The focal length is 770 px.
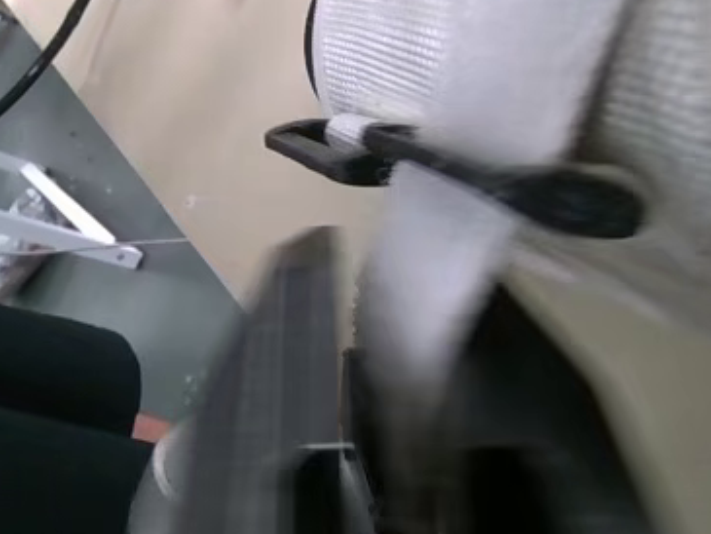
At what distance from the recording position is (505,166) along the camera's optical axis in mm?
65

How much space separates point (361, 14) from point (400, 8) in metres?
0.011

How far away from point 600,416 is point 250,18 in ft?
0.670

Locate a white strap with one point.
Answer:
(429, 275)

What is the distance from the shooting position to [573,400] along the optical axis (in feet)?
0.224

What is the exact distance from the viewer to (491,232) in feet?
0.222

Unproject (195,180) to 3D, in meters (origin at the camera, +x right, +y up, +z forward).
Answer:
(-0.052, 0.028, 0.241)

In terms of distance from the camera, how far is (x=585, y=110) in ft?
0.206

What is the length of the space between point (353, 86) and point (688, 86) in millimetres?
49

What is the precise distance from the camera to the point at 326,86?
0.356 ft

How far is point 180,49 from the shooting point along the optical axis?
0.263 metres

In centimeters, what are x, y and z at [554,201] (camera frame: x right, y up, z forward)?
(1.6, 0.5, 6.3)

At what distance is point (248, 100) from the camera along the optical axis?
23.3 centimetres

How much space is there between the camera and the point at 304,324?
0.242 ft

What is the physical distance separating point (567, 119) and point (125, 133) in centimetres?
23.6
